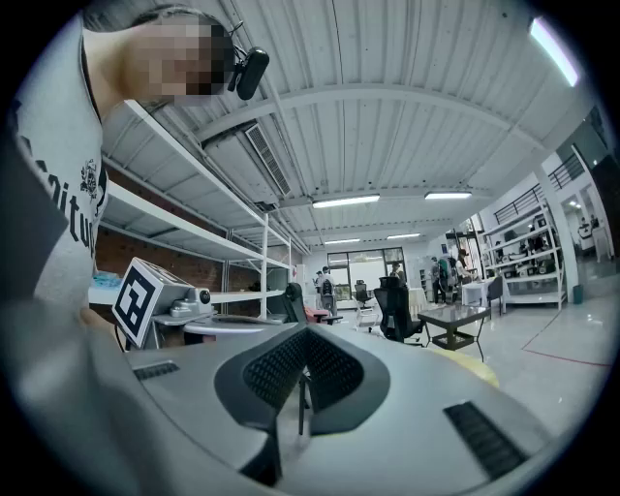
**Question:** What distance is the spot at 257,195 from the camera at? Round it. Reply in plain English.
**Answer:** The depth of the spot at 257,195 is 2.1 m.

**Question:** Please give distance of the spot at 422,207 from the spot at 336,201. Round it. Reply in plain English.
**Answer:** Between the spot at 422,207 and the spot at 336,201, the distance is 2.6 m.

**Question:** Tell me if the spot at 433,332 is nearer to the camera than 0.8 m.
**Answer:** nope

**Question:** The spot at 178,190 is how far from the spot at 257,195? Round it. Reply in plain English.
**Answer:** From the spot at 257,195 to the spot at 178,190 it is 1.3 m.

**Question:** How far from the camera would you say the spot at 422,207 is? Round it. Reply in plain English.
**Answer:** Along the camera's viewing axis, the spot at 422,207 is 3.2 m out.

